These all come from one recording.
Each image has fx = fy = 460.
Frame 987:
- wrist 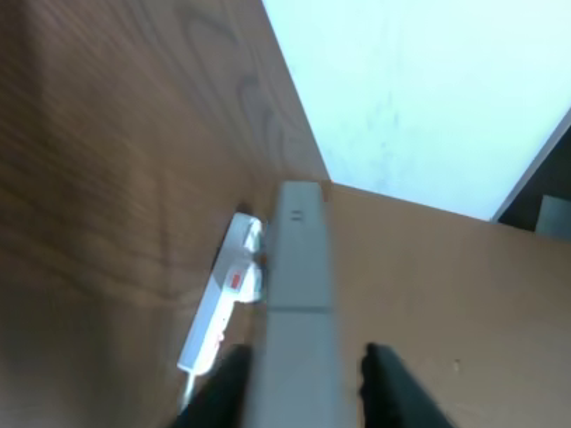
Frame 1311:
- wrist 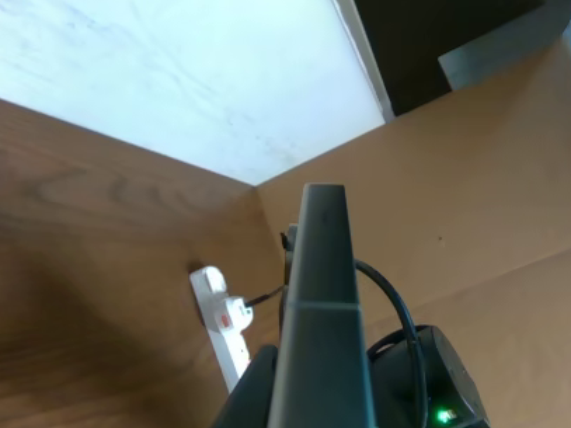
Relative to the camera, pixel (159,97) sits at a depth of 601 mm.
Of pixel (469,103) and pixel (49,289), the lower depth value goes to pixel (49,289).
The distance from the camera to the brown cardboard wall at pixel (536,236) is 890 mm.
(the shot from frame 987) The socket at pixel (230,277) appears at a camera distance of 555 mm.
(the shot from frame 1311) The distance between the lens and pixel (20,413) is 377 mm.
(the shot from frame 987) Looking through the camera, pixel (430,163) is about 765 mm away.
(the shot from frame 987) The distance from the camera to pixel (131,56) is 344 mm.
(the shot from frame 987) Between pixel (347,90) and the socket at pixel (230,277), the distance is 301 mm.
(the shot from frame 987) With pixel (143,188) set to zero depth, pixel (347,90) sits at 226 mm.
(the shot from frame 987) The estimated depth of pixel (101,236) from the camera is 371 mm.
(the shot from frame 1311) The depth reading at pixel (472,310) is 924 mm.
